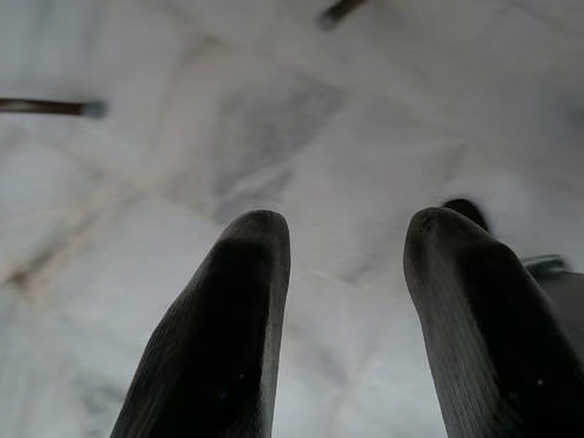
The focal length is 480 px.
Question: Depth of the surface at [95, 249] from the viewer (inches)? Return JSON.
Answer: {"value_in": 31.1}

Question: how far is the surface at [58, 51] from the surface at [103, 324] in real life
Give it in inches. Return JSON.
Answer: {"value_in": 18.3}

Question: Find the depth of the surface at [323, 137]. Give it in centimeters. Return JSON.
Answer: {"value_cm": 68.1}

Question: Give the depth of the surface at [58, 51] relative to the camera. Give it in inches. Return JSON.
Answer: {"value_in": 32.1}

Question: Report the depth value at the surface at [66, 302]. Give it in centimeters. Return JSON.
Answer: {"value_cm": 80.6}

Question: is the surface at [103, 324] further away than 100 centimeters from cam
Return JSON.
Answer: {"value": false}

